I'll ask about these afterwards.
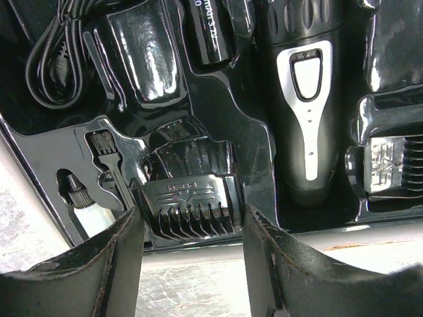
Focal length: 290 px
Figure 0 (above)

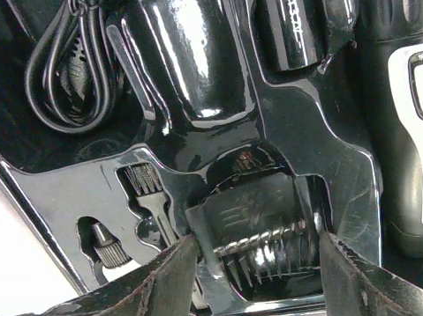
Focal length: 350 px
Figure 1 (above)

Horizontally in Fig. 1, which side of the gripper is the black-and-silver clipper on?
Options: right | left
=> right
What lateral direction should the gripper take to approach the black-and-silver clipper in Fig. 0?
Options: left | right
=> right
